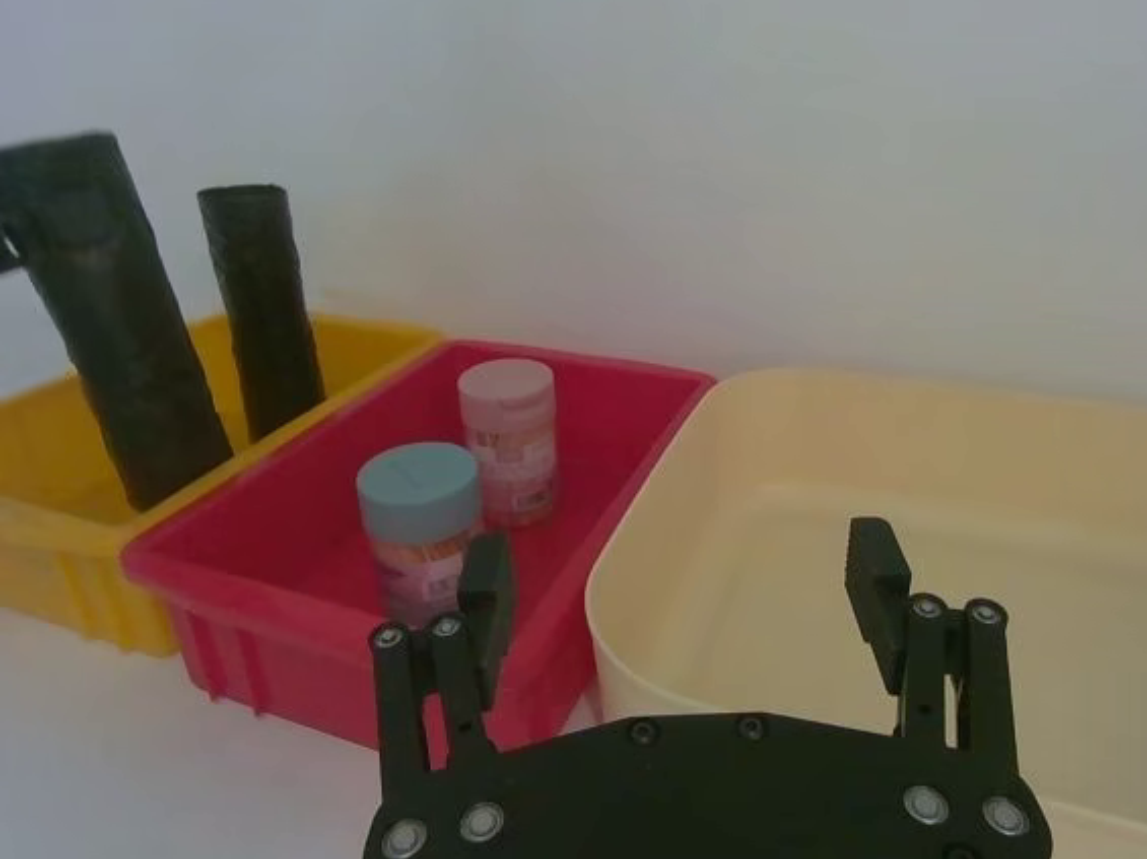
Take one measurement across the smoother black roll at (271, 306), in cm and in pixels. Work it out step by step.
True span ~ 4.0 cm
Opposite edges: (229, 316), (304, 299)
Apparent span = sqrt((304 - 229)**2 + (316 - 299)**2) = 77 px
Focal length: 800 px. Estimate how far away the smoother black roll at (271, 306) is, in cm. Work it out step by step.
Depth = focal length * true span / apparent span = 800 * 4.0 / 77 = 41.6 cm
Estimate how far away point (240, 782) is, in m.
0.286
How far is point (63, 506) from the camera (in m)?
0.438
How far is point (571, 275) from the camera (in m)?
0.516
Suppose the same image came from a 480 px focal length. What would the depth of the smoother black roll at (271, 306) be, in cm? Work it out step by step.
Depth = focal length * true span / apparent span = 480 * 4.0 / 77 = 24.9 cm
